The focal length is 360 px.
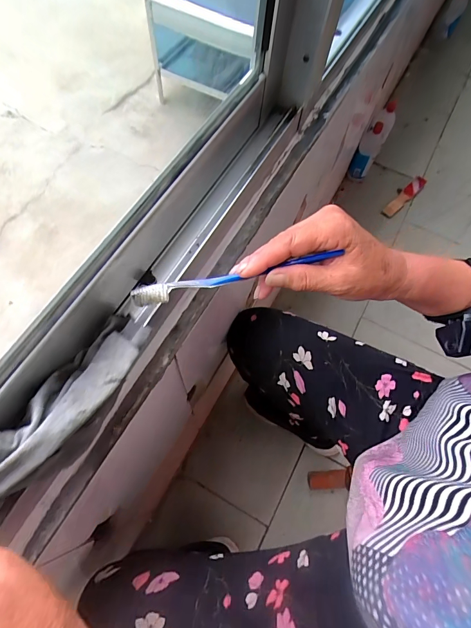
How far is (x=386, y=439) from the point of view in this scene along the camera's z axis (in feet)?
1.565

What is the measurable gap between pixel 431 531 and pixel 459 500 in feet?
0.107

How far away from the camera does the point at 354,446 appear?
1.689 feet

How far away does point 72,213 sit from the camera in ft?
4.826

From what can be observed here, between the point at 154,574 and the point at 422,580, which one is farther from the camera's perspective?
the point at 154,574

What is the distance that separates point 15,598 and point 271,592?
309 mm

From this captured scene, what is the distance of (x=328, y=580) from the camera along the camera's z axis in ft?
1.382

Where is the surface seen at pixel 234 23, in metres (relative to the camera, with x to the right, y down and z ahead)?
(-0.004, -1.120, 1.405)

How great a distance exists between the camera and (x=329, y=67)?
0.520 m

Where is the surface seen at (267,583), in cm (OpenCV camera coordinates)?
(3.6, 30.2, 40.8)

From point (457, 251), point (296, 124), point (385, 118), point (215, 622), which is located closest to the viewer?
point (215, 622)

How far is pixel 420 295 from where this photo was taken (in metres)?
0.326

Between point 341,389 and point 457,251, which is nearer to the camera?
point 341,389

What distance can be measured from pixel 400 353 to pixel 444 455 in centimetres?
79.5

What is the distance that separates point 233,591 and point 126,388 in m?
0.255

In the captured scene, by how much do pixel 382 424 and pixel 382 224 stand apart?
92.5cm

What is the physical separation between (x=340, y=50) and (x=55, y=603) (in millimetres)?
688

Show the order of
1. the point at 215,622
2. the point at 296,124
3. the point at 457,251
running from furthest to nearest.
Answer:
1. the point at 457,251
2. the point at 296,124
3. the point at 215,622

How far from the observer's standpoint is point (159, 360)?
1.164ft

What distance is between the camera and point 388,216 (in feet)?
4.026

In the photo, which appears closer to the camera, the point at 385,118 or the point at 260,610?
the point at 260,610

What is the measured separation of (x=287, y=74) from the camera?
44.4 centimetres

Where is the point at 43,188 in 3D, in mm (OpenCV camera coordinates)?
(-792, -518, 1502)
